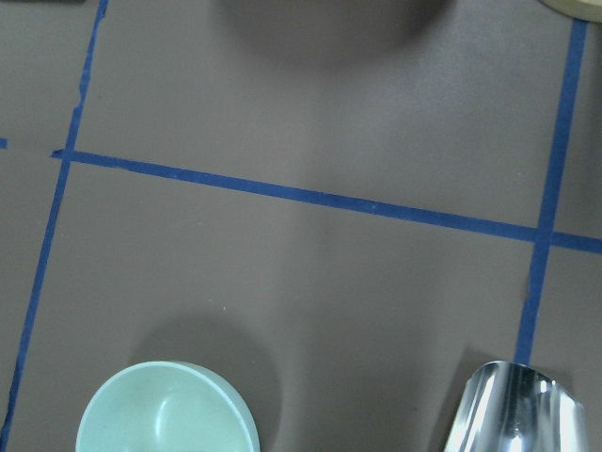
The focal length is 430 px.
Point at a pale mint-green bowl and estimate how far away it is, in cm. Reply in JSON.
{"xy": [157, 405], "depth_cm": 35.0}
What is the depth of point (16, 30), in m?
0.426
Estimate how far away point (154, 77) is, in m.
0.384
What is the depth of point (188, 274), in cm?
36.1
